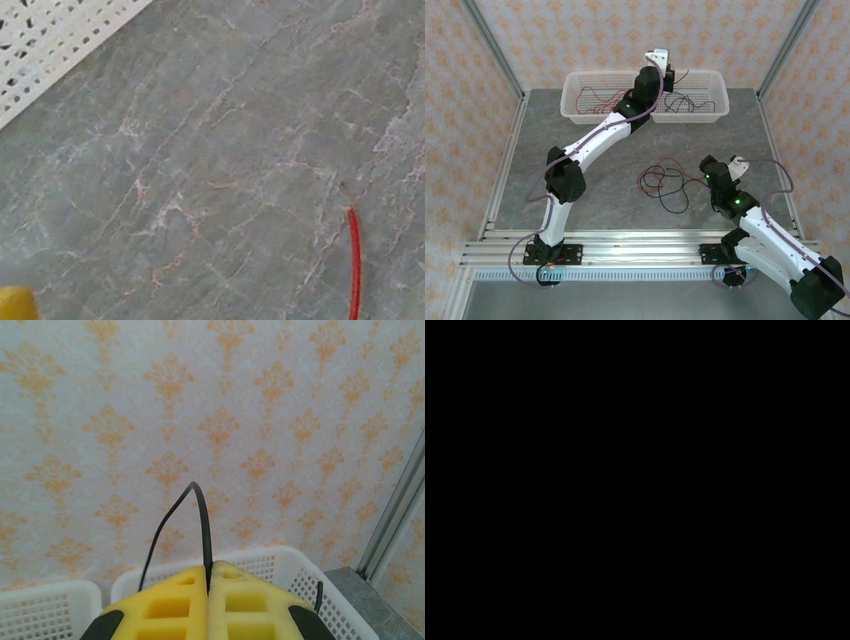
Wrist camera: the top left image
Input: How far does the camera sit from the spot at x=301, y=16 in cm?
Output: 31.3 centimetres from the camera.
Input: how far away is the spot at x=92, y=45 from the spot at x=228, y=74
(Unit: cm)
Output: Roughly 11.5 centimetres.
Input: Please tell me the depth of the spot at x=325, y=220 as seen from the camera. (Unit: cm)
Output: Close to 25.4 centimetres.
